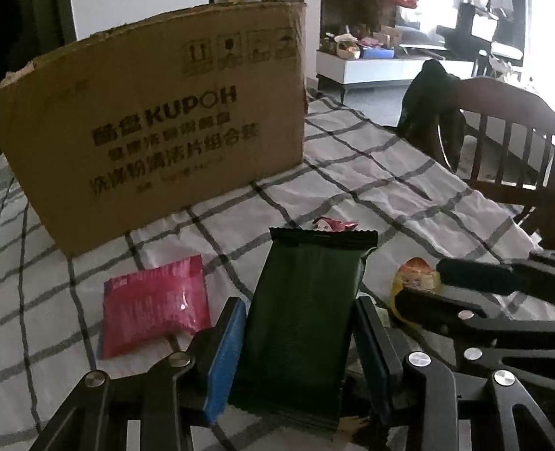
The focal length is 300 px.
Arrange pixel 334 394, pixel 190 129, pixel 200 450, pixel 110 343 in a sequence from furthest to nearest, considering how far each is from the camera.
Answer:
pixel 190 129 → pixel 110 343 → pixel 200 450 → pixel 334 394

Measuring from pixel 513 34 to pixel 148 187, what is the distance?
470.8 cm

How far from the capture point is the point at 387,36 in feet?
6.616

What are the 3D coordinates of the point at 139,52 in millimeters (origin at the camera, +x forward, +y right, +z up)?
(140, -83, 102)

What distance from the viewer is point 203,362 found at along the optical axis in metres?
0.076

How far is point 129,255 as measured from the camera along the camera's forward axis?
0.674 ft

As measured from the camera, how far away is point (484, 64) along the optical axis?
95.14 inches

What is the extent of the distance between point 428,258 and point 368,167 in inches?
4.62

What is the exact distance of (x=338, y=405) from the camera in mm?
89

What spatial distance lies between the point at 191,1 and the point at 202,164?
1236 millimetres

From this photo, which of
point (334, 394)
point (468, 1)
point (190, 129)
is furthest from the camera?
point (468, 1)

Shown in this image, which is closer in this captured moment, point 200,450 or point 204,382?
point 204,382

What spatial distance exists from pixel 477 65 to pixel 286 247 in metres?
3.792

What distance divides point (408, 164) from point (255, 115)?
160 mm

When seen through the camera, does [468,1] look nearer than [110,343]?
No

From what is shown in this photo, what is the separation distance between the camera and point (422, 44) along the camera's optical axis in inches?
94.26

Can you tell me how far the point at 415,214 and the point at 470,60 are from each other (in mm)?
3612

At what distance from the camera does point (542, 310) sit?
0.146 metres

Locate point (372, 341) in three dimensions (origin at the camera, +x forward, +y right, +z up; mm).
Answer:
(85, 30, -37)

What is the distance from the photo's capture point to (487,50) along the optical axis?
2268 millimetres

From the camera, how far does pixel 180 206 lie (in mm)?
234

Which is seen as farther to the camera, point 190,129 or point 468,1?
point 468,1

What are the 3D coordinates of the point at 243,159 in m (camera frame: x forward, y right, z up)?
(0.235, -0.028, 0.054)
